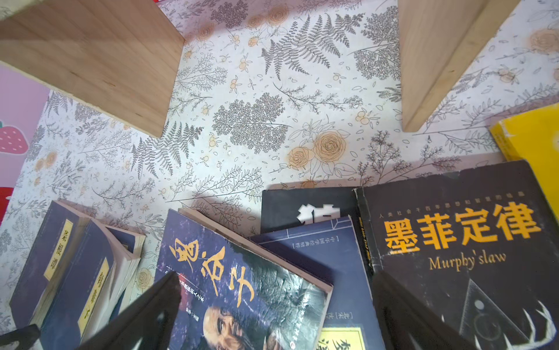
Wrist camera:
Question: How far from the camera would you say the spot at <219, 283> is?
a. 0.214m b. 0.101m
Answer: a

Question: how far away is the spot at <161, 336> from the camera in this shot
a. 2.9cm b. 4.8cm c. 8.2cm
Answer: c

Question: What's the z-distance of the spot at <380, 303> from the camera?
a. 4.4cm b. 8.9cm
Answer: b

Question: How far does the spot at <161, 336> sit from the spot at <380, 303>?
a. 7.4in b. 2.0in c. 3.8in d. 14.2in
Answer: c

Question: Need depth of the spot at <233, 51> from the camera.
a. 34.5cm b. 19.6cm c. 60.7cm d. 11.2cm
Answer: a

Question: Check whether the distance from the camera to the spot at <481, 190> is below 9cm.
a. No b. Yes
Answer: a

